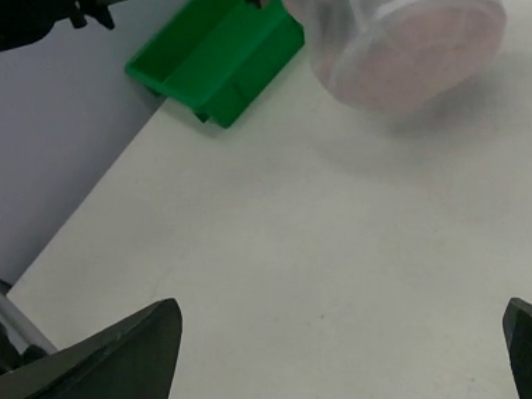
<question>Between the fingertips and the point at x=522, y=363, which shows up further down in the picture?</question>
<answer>The point at x=522, y=363</answer>
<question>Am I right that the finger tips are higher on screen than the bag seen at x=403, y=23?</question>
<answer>No</answer>
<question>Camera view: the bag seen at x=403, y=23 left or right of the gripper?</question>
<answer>Right</answer>
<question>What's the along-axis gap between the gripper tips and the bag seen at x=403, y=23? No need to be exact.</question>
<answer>34 cm</answer>
